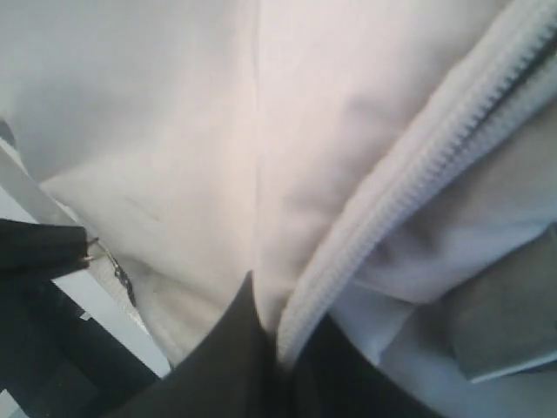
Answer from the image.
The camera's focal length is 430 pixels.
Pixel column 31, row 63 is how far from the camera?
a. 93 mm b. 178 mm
b. 178 mm
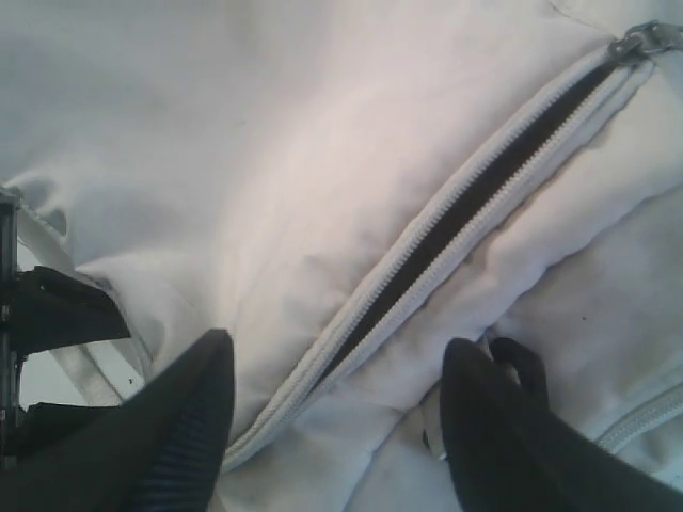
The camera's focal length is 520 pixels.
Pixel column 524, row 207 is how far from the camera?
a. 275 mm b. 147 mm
b. 147 mm
